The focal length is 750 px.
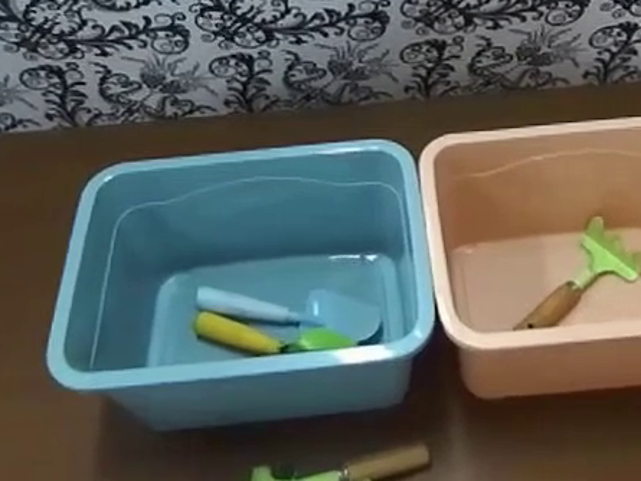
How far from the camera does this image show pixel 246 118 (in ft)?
3.317

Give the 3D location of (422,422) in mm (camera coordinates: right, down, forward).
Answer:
(102, 176, 759)

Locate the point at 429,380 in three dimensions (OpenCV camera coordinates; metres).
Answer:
(0.111, 0.139, 0.774)

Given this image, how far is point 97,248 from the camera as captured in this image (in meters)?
0.742

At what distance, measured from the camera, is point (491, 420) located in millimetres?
751

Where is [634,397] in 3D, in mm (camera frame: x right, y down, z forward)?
(307, 153, 734)

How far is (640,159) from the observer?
0.760m

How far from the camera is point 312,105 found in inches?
39.46

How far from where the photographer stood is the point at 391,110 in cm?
99.2

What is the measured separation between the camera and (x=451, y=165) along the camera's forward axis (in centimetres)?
76.8

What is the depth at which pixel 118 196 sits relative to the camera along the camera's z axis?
29.66 inches

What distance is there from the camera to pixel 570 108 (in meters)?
0.968
